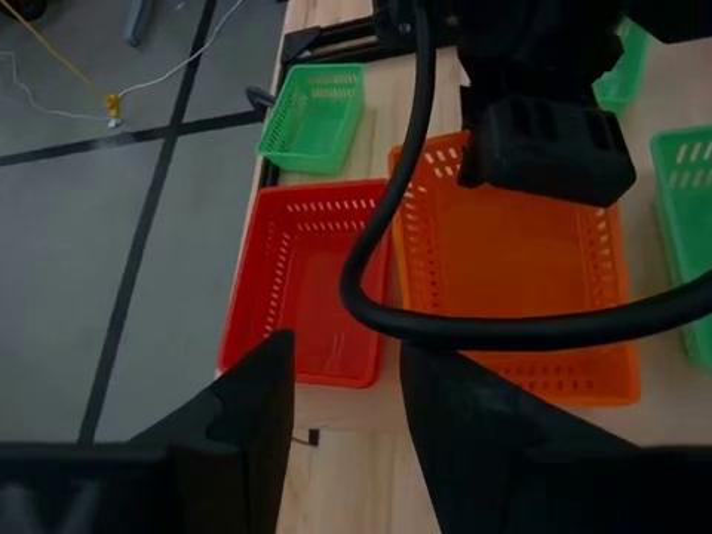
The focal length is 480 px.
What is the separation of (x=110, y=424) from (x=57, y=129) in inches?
67.84

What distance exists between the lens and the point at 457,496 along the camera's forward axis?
0.259ft

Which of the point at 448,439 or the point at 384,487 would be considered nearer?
the point at 448,439

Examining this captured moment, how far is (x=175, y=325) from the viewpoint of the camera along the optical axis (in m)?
1.662

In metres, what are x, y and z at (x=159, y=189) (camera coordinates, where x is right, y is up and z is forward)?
(-0.847, 0.335, 1.996)

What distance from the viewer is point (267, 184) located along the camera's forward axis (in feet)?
2.135

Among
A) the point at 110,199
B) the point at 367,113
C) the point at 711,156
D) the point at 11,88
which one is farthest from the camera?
the point at 11,88

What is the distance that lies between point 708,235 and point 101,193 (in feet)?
7.462

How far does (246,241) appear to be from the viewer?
1.209 ft

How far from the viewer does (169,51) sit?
2.421 m

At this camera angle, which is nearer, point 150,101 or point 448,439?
point 448,439

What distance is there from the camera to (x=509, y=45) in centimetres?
20.3

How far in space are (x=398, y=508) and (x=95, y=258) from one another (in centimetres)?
188.5

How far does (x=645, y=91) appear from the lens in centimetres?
56.7

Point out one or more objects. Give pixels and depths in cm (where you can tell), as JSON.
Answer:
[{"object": "orange basket", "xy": [516, 282]}, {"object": "red basket", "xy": [307, 282], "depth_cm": 40.1}]

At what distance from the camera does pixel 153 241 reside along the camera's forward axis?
1.873 m

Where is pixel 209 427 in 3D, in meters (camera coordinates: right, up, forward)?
(-0.019, -0.021, 0.061)

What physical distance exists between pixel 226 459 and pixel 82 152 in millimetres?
2673
